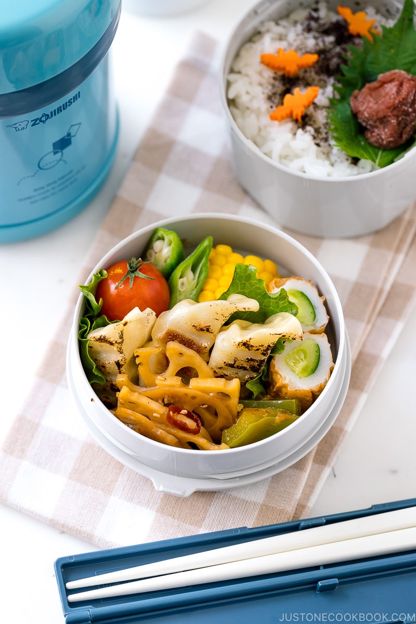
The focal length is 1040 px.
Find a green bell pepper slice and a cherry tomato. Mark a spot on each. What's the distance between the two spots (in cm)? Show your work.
Green bell pepper slice: pixel (256, 425), depth ≈ 42.5 cm
Cherry tomato: pixel (132, 289), depth ≈ 45.0 cm
Gap across the image ≈ 7.7 cm
Depth gap = 45.0 - 42.5 = 2.5 cm
Distance = sqrt(gap across the image^2 + depth gap^2) = sqrt(7.7^2 + 2.5^2) = 8.1 cm
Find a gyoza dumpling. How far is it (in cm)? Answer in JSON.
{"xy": [199, 322], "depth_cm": 43.7}
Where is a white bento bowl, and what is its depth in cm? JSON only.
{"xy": [226, 460], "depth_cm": 42.4}
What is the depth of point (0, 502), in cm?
46.2
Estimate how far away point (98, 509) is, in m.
0.457
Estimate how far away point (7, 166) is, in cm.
45.0
